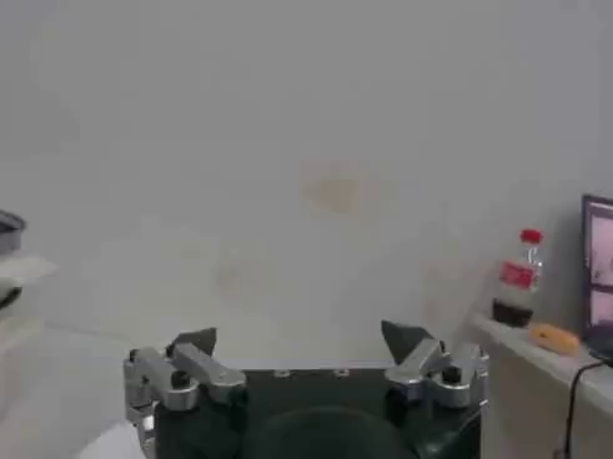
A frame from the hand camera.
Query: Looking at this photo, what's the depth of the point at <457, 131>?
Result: 693 millimeters
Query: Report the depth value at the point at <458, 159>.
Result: 699 millimeters
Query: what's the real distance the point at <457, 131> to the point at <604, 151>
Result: 269 millimeters
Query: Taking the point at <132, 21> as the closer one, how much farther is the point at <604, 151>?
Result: 114 millimeters
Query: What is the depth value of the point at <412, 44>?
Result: 665 millimeters
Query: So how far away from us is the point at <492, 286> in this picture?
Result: 740 millimeters
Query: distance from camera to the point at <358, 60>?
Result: 659 millimeters
